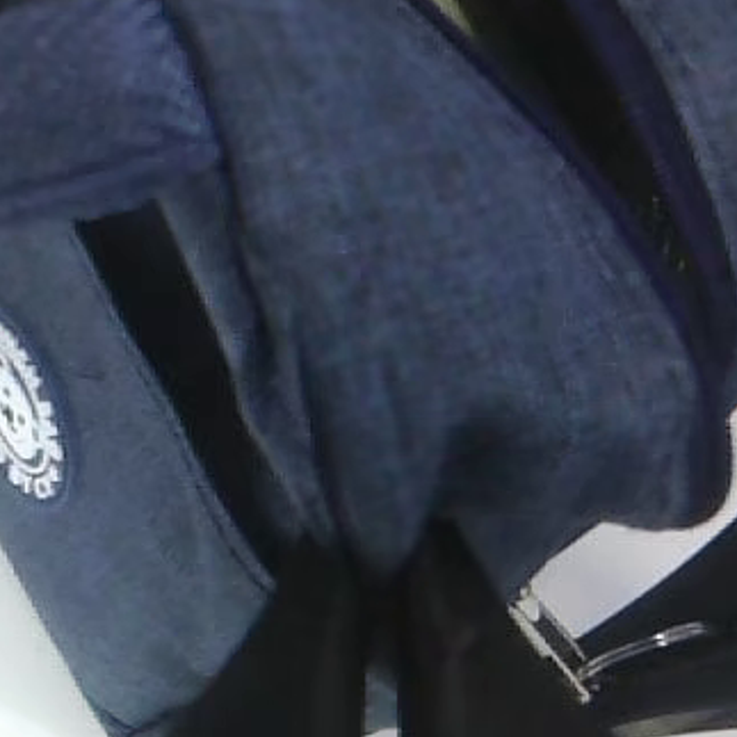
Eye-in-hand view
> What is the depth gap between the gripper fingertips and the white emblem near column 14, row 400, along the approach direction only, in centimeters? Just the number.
2.4
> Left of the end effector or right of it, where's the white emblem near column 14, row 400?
left
